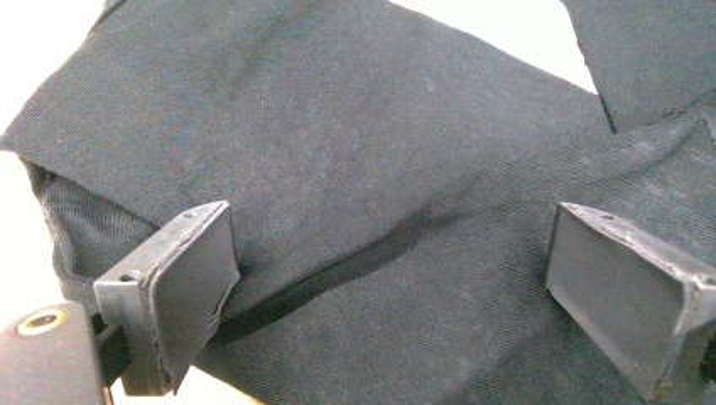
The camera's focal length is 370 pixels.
is the surface at (83, 66) nearer to camera compared to the surface at (129, 338)
Reply YES or NO. Answer: NO
dist the cloth at (380, 144) to the surface at (216, 367)? Answer: Roughly 76 mm
Is the surface at (303, 255) set back farther from the camera than the cloth at (380, 144)? Reply YES or NO. Answer: NO
Is the surface at (453, 113) more remote from the camera than the surface at (284, 356)? Reply YES or NO. Answer: YES
i need the depth for the surface at (216, 367) Answer: Roughly 83 mm
What's the z-distance of the surface at (502, 267) from the camera? Answer: Roughly 91 mm
Estimate the distance that separates the surface at (303, 255) and the surface at (83, 66). Answer: Roughly 90 mm
